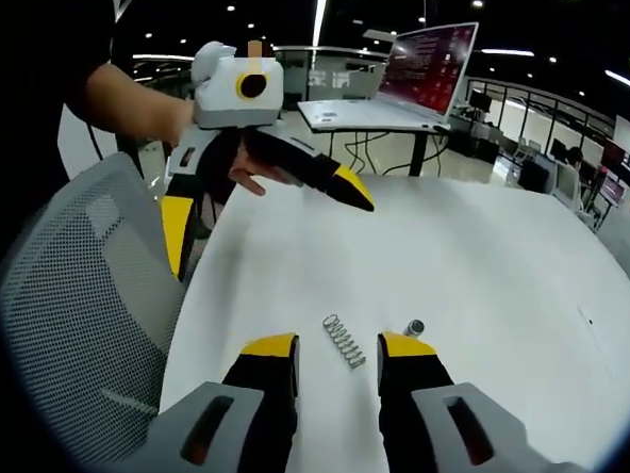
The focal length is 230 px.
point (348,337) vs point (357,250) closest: Point (348,337)
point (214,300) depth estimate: 21.6 cm
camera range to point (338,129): 31.8 cm
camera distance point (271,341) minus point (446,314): -10.1 cm
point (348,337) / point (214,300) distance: 14.1 cm
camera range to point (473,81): 381.0 cm
